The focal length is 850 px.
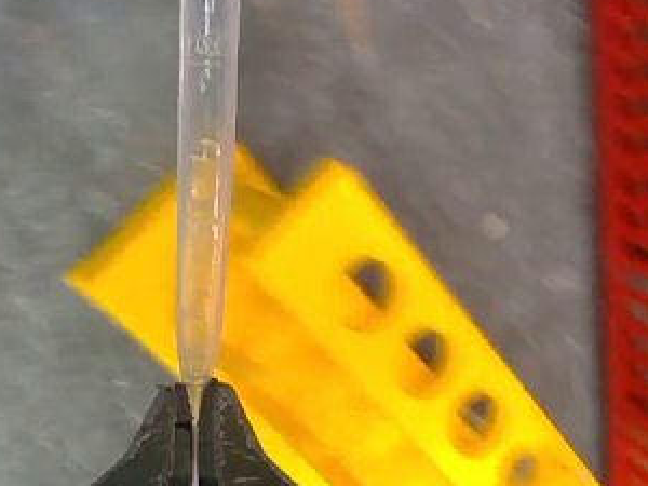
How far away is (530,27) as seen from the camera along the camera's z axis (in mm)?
371

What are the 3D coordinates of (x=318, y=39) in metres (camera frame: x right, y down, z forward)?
(-0.003, -0.076, 0.325)

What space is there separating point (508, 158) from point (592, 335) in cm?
10.5

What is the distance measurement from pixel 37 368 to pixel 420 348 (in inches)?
5.37

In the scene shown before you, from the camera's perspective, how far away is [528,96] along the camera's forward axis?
1.237 feet

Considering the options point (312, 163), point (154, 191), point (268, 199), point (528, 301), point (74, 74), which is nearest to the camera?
point (268, 199)

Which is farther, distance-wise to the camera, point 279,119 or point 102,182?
point 279,119

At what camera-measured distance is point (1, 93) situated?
0.895 feet

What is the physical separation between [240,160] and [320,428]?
10.9 cm

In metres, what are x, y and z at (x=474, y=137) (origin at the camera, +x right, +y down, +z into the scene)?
(0.061, -0.044, 0.368)

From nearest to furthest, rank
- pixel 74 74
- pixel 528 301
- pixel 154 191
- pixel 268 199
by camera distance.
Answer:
pixel 268 199
pixel 74 74
pixel 154 191
pixel 528 301

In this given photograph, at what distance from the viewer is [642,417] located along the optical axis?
0.401m

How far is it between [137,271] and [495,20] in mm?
181

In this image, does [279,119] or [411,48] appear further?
[411,48]

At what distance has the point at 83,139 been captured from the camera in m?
0.289

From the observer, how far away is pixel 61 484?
30.8cm

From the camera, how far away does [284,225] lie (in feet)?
0.759

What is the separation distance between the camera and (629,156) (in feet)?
1.213

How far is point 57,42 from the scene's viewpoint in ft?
0.914

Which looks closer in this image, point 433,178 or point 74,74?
point 74,74

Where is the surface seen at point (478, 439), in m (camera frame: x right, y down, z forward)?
(0.050, 0.065, 0.282)

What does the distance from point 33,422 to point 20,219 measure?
0.249 ft

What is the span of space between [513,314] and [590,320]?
47 mm
